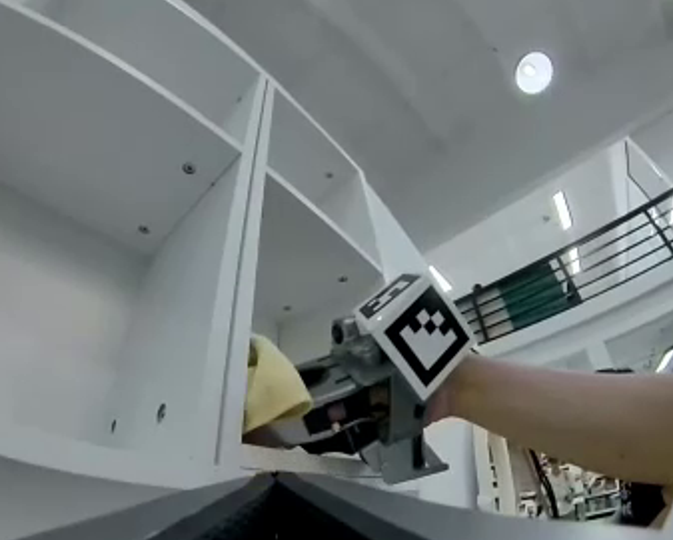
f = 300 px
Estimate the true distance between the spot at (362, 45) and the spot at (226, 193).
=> around 3635 millimeters
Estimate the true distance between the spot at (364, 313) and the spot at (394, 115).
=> around 4201 millimeters
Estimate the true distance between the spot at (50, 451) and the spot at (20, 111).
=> around 365 millimeters
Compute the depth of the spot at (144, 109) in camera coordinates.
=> around 253 millimeters
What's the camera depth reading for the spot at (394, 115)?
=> around 3841 millimeters
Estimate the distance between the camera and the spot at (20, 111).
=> around 205 millimeters
